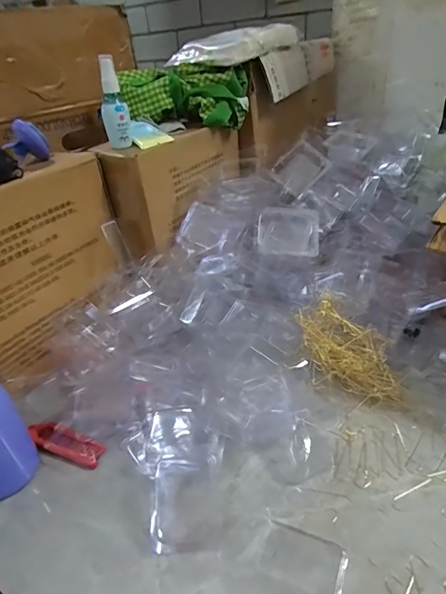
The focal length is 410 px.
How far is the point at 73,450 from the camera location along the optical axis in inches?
18.49

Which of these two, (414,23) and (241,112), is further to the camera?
(414,23)

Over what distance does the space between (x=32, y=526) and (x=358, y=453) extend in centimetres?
35.3

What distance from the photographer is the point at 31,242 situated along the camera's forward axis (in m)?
0.538

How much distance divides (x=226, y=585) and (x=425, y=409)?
299 mm

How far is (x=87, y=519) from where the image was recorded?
41.5 centimetres

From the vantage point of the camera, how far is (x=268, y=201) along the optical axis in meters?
0.651

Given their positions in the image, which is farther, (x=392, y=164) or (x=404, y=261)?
(x=392, y=164)

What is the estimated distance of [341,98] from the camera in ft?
3.332

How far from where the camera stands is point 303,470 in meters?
0.437

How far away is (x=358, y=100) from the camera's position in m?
0.985

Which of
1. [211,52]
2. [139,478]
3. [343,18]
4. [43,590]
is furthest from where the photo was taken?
[343,18]

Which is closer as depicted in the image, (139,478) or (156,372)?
(139,478)

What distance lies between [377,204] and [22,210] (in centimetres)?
54.0

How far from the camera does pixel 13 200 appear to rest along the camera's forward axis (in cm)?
50.6

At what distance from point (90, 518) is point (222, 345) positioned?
0.251 m

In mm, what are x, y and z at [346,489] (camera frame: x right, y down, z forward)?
(126, 197, 415)

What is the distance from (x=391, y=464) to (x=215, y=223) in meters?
0.413

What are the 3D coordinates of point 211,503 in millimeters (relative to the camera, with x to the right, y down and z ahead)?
(-12, 211, 415)

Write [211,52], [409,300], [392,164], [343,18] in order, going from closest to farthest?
[409,300] → [211,52] → [392,164] → [343,18]

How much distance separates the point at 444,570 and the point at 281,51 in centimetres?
80.6

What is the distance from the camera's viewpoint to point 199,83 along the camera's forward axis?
0.676 m

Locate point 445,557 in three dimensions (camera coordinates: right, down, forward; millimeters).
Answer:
(195, 228, 356)
